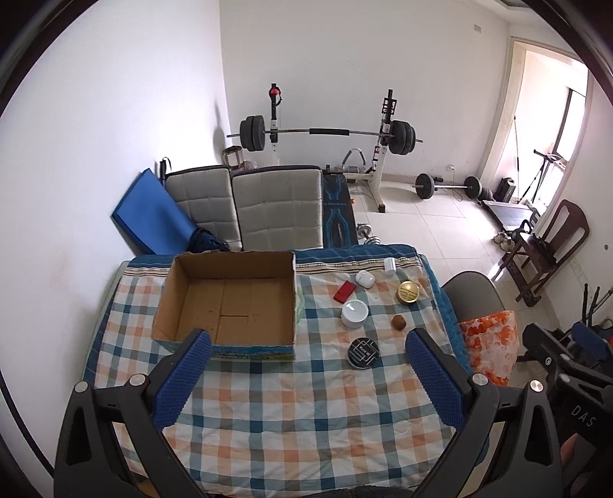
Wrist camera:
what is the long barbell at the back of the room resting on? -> the long barbell is resting on a rack with two uprights.
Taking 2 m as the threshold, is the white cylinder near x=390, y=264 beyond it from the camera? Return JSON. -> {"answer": false}
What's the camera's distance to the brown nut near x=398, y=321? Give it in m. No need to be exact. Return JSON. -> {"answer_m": 0.57}
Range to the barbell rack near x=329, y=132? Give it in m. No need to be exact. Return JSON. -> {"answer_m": 1.73}
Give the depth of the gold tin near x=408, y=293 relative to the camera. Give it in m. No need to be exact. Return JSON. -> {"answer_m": 0.61}
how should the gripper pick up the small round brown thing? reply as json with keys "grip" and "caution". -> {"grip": "close gently around its sides from above", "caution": "it may roll, so line up before closing"}
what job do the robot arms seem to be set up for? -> probably putting small items into a box
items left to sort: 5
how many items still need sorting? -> 5 items
